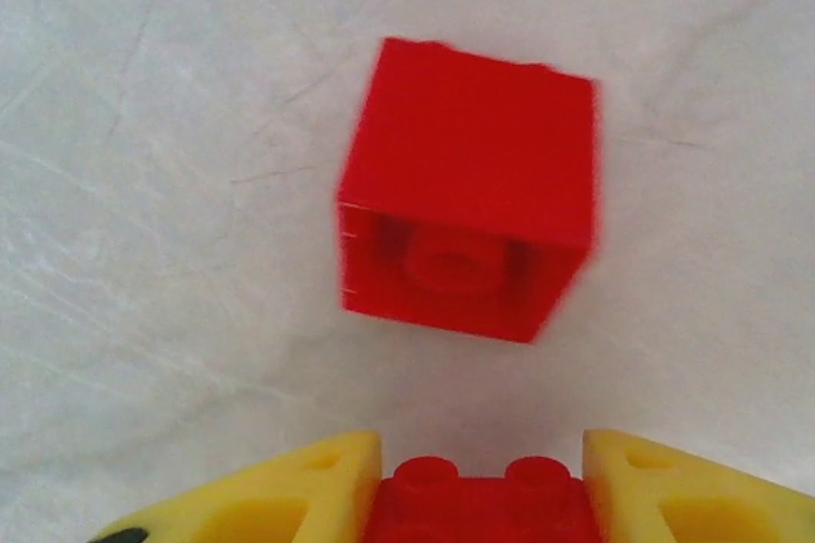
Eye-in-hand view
What's the grasp width for the red lego located at column 466, row 200 in centimetres? 3.0 cm
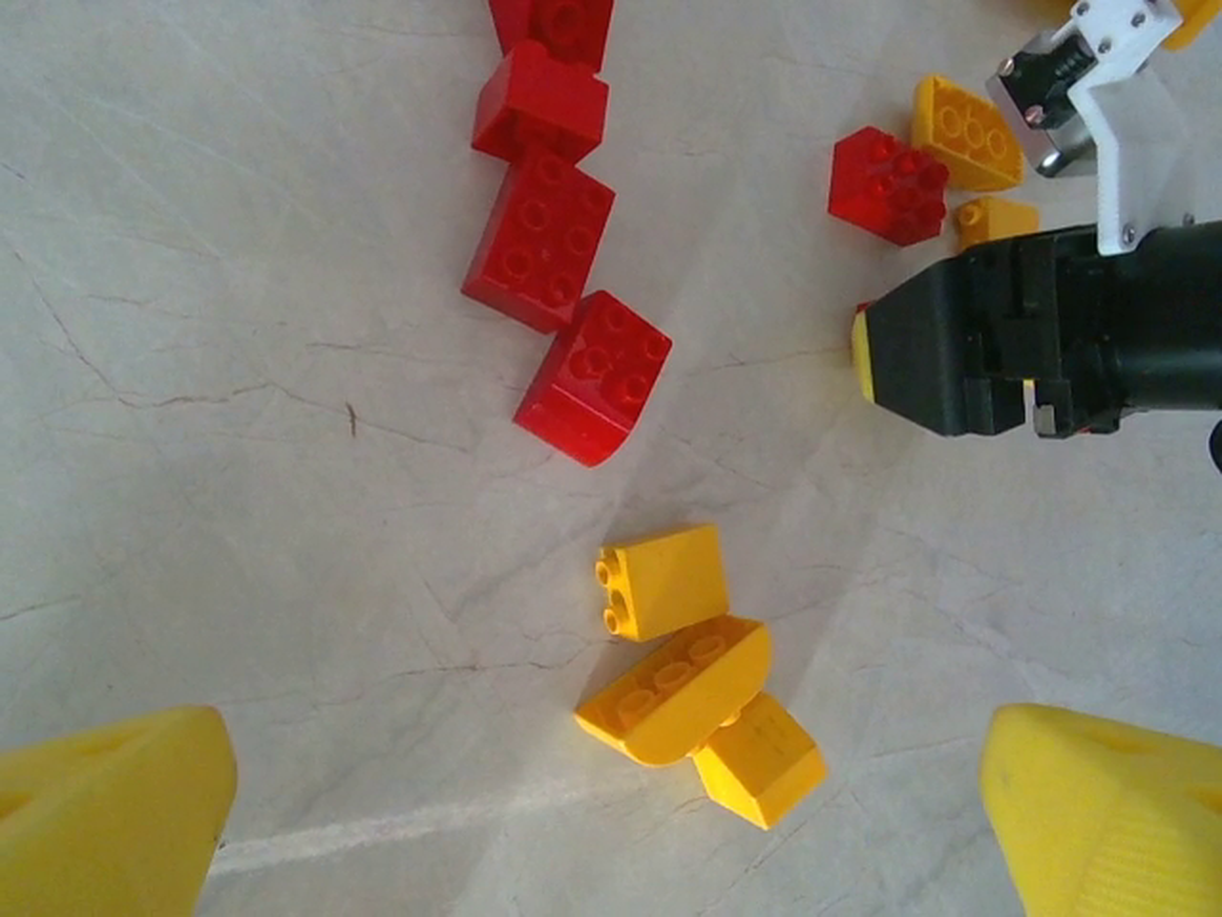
What's the grasp width for the small red lego located at column 541, row 239 in centimetres? 3.3 cm
